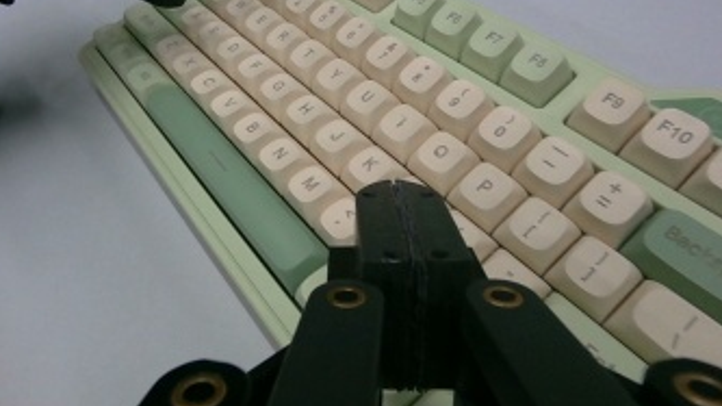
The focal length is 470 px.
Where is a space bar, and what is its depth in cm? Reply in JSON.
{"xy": [285, 242], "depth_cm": 15.1}
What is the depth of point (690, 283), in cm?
11.5
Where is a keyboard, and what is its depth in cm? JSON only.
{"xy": [328, 79], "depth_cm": 18.4}
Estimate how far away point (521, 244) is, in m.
0.133
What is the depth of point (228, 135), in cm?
18.5
